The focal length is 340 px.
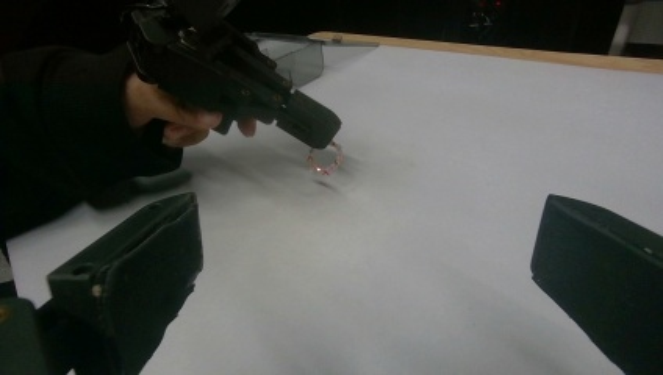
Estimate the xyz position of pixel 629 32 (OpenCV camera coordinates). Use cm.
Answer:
(117.7, -61.3, 133.4)

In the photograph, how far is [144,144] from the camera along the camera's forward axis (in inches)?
9.76

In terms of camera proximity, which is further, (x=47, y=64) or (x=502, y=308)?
(x=47, y=64)

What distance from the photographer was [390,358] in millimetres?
153

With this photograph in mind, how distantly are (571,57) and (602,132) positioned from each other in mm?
227

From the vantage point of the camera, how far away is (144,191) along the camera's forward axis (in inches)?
11.62

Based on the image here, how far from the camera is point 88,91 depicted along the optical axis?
22.3 cm

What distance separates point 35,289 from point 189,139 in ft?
0.460

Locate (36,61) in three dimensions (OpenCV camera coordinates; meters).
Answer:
(-0.196, -0.084, 0.225)

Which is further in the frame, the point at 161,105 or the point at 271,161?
the point at 271,161

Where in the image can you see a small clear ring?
[326, 160]

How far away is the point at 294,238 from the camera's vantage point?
0.223 meters

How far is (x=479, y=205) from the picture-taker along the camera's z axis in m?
0.221

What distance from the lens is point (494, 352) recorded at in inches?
5.82

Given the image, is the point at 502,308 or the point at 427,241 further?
the point at 427,241

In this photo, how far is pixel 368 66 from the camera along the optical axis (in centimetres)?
45.7

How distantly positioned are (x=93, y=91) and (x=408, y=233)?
226mm

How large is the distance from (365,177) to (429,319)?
0.408 feet
